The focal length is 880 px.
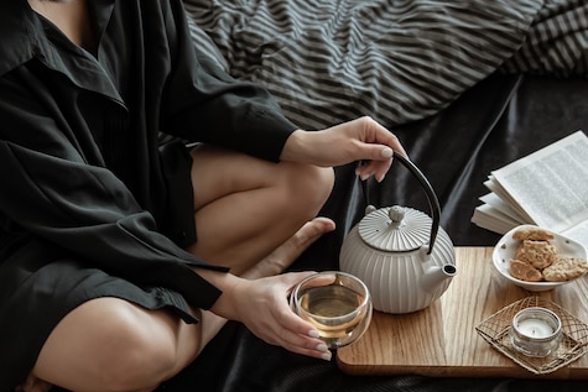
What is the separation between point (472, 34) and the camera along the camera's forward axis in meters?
1.67

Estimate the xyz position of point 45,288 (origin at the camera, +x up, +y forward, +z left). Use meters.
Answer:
(-0.11, 1.04, 0.30)

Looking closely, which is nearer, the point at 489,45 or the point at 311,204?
the point at 311,204

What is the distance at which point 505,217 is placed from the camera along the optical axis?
1.40 metres

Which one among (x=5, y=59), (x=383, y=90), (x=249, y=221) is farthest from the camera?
(x=383, y=90)

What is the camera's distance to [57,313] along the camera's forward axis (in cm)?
103

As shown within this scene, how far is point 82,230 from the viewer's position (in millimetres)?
1059

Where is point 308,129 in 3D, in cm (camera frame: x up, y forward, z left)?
(12, 156, -3)

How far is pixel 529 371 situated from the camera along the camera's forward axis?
1.14 m

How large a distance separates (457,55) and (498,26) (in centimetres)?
9

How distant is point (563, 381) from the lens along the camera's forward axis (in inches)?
45.6

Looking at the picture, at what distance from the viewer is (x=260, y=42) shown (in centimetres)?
166

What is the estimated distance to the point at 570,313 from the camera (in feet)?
4.00

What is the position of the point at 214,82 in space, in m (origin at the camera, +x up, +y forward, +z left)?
(0.17, 1.31, 0.12)

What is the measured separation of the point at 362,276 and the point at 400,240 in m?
0.07

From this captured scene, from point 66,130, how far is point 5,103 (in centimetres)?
9

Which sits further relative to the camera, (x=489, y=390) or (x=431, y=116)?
(x=431, y=116)

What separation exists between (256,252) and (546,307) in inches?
16.8

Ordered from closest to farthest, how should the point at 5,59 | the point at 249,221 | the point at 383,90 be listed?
the point at 5,59, the point at 249,221, the point at 383,90

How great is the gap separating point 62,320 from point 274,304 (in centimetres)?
25

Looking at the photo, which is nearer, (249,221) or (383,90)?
(249,221)

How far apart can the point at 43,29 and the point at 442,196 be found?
703 millimetres

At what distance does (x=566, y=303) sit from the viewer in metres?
1.24
